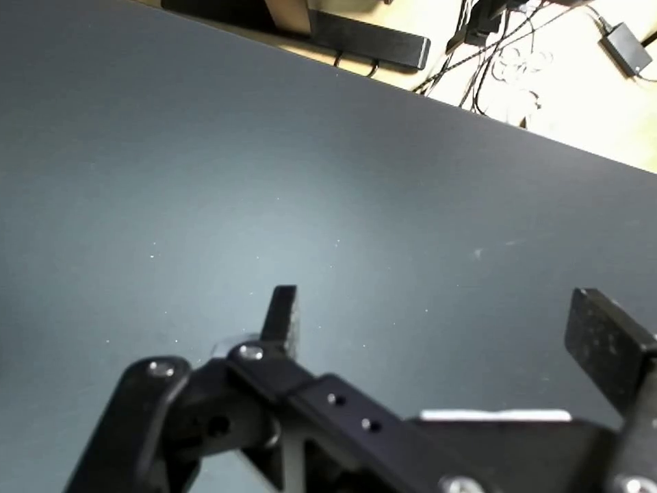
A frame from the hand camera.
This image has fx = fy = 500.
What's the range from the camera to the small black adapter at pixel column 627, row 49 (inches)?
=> 51.1
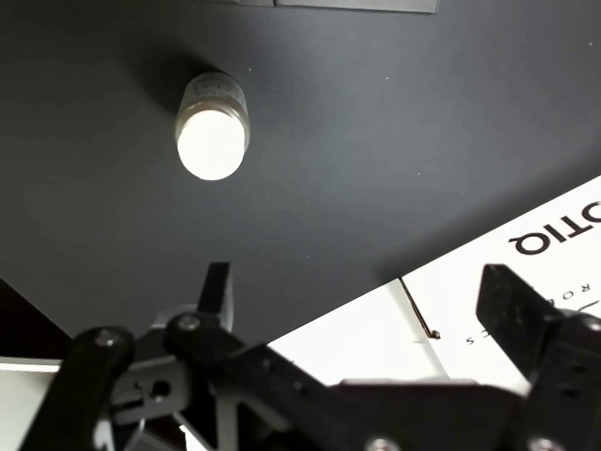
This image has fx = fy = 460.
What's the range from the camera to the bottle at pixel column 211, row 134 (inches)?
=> 11.0
